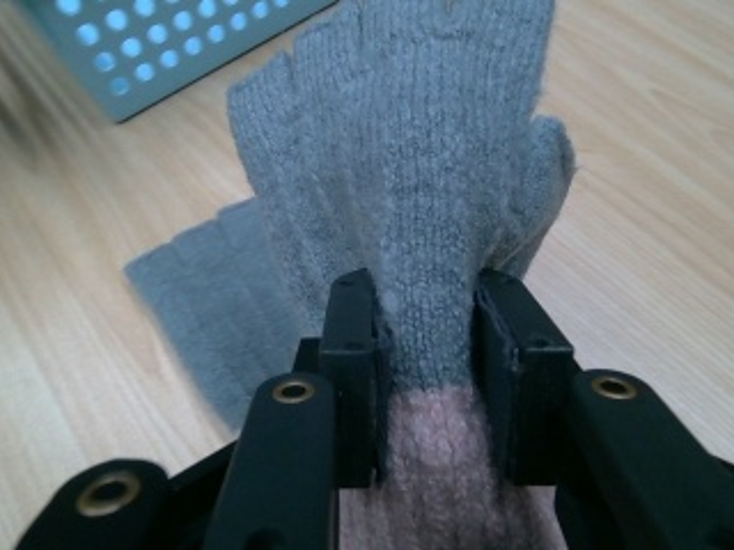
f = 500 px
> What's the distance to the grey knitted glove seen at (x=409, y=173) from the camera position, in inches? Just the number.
3.6
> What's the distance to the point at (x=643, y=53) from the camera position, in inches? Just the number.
11.4
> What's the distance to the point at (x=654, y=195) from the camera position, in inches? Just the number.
9.6
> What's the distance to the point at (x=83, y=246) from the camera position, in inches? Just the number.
9.7
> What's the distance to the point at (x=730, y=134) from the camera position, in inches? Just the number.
10.2
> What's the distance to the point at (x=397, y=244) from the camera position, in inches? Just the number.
3.6
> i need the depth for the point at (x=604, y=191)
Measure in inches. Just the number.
9.7
